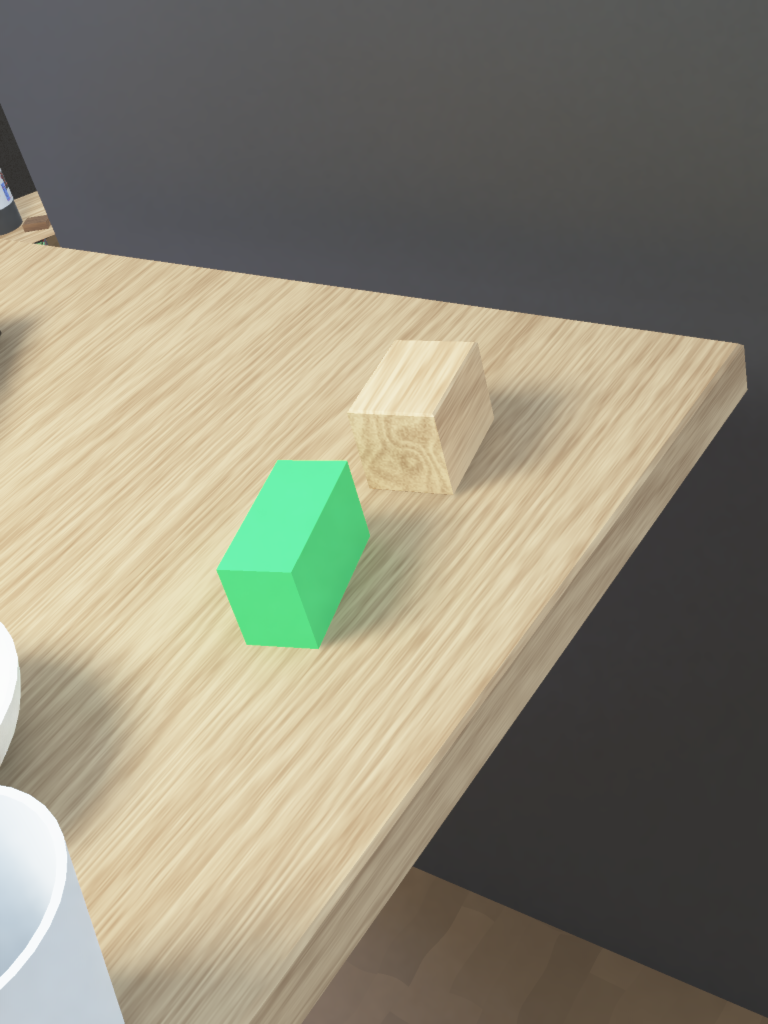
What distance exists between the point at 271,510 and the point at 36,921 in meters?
0.193

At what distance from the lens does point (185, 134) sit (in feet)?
2.836

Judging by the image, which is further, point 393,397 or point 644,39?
point 644,39

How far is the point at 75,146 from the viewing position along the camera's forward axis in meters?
0.935

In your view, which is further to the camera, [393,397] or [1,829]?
[393,397]

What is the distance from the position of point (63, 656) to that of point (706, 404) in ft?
1.019

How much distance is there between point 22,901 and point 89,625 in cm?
18.2

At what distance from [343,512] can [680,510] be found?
0.324 meters

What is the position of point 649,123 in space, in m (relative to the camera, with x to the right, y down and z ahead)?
(0.131, -0.192, 0.669)

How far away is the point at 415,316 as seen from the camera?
737 millimetres

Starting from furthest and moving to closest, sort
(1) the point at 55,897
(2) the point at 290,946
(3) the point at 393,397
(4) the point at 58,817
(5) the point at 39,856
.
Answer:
(3) the point at 393,397 > (4) the point at 58,817 > (2) the point at 290,946 > (5) the point at 39,856 > (1) the point at 55,897

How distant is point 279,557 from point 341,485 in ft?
0.168

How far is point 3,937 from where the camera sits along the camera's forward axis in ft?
1.431

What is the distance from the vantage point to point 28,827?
0.404 meters

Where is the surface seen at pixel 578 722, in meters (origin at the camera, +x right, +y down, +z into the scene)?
(0.148, 0.160, 1.031)

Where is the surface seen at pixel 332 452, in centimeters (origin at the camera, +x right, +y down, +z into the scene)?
(-2.5, -2.9, 65.4)

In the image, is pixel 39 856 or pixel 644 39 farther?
pixel 644 39

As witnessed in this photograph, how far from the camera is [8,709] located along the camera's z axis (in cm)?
50.0

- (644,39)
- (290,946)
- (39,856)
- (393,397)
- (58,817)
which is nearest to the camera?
(39,856)

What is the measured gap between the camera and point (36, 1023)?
366 mm

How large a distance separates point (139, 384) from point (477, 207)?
214 millimetres

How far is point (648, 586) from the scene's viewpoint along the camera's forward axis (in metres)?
0.888

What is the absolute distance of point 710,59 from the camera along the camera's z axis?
2.066ft
